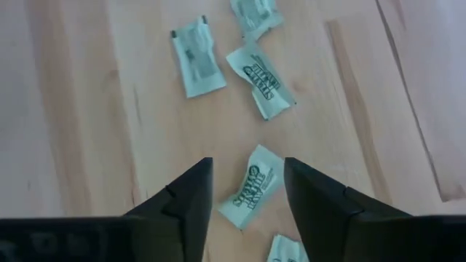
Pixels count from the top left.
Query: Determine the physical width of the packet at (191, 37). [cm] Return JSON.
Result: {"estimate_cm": 2.9}
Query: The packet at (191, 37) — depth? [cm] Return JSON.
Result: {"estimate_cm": 19.7}
